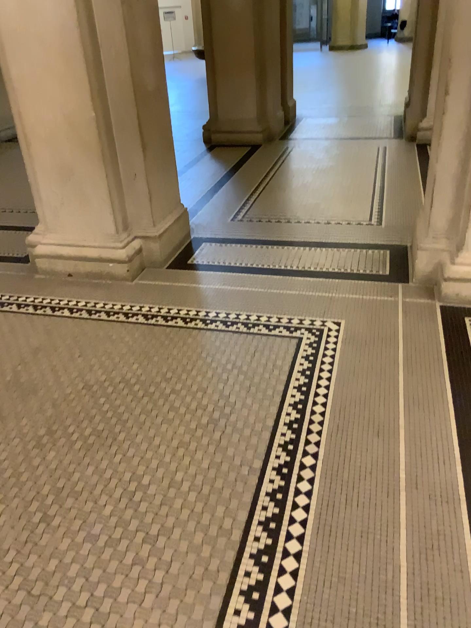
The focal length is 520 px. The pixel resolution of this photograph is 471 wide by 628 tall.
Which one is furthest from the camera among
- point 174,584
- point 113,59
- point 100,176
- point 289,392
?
point 100,176

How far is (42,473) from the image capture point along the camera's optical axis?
202 cm

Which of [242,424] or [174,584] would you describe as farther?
[242,424]

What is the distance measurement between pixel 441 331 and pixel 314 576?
159 centimetres

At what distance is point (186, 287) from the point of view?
11.0 ft

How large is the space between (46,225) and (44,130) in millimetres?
648

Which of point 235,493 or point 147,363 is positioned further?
point 147,363

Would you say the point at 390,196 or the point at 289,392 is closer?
the point at 289,392

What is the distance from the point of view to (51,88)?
3076mm

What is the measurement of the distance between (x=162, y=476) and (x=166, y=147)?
2486mm

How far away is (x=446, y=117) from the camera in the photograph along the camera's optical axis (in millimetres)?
2721

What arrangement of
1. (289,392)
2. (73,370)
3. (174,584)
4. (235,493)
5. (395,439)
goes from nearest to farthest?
1. (174,584)
2. (235,493)
3. (395,439)
4. (289,392)
5. (73,370)

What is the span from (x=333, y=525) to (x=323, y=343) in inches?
43.0

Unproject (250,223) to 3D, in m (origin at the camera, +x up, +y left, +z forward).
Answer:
(0.69, -0.13, 4.29)

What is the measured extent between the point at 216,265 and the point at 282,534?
7.20 feet

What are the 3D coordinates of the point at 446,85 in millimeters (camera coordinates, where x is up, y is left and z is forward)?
(1154, -1105, 2717)

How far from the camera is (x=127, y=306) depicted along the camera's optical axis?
124 inches

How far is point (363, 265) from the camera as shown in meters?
3.48

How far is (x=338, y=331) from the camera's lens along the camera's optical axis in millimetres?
2775

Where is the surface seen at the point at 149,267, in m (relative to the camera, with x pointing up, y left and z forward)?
(0.28, 0.59, 3.63)

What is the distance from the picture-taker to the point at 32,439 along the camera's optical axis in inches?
86.2

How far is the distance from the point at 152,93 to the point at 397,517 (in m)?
2.82

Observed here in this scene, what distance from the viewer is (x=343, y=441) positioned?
2.07 m
